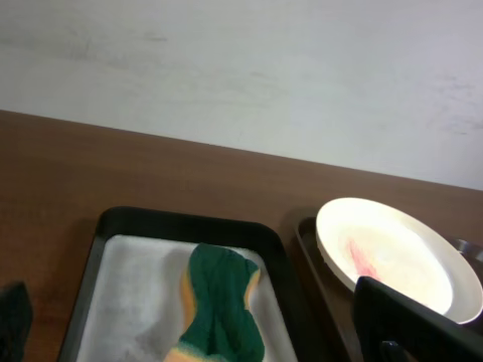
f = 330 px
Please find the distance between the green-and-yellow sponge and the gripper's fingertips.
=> About 17.1 cm
